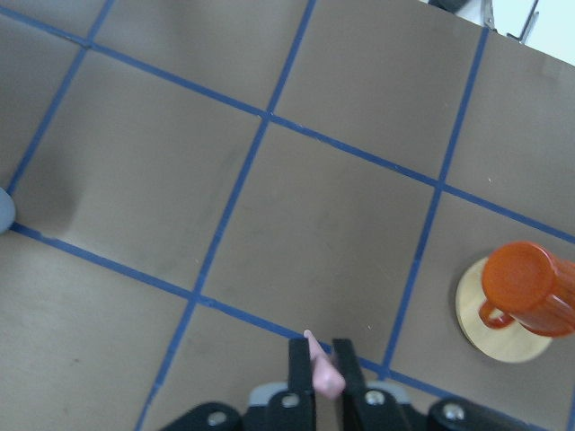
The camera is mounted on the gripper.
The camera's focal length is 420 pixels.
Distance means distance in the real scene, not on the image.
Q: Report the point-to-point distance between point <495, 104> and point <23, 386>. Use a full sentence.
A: Point <23, 386> lies at a distance from point <495, 104> of about 0.665 meters.
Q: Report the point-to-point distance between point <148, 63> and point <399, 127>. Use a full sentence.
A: Point <399, 127> lies at a distance from point <148, 63> of about 0.326 meters.
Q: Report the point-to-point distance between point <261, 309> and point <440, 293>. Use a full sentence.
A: Point <440, 293> lies at a distance from point <261, 309> of about 0.220 meters.
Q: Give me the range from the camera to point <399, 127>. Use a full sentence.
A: From where the picture was taken, point <399, 127> is about 0.537 meters away.
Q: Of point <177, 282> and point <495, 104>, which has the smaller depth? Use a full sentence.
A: Between point <177, 282> and point <495, 104>, the one that comes first in depth is point <177, 282>.
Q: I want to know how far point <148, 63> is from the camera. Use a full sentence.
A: The depth of point <148, 63> is 0.516 meters.
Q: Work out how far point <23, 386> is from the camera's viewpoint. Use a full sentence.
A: Point <23, 386> lies at roughly 0.451 meters from the camera.
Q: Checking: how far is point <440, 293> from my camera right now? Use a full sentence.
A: From where the picture was taken, point <440, 293> is about 0.510 meters away.
